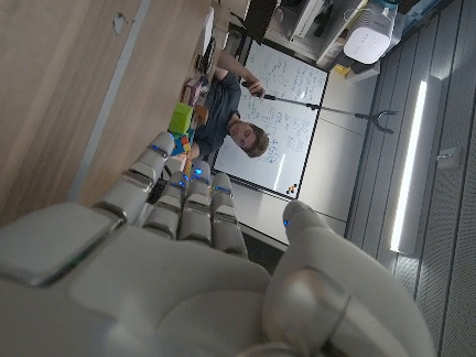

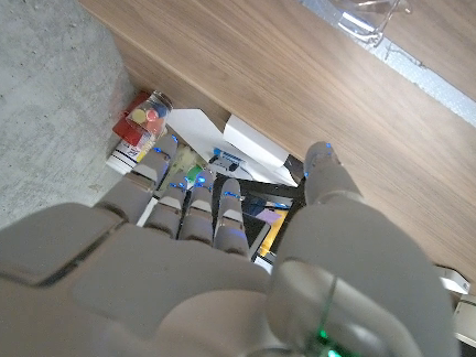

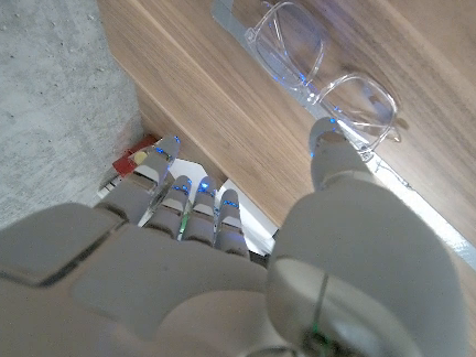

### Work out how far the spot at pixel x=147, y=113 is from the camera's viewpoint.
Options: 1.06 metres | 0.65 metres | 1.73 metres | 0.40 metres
0.65 metres

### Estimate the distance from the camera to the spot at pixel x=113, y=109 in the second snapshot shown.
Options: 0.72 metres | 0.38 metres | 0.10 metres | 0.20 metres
0.72 metres

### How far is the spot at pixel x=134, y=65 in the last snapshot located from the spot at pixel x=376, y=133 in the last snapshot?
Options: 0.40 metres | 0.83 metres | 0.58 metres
0.40 metres

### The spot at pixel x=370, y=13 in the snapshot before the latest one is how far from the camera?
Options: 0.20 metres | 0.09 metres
0.20 metres

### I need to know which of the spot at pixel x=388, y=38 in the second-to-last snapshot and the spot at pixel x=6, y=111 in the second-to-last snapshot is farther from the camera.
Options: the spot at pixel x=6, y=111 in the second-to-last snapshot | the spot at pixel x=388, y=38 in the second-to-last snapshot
the spot at pixel x=6, y=111 in the second-to-last snapshot

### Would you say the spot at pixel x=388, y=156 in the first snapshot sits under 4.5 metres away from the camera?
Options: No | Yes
Yes

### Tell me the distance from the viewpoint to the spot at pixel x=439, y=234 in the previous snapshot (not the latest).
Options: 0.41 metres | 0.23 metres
0.41 metres

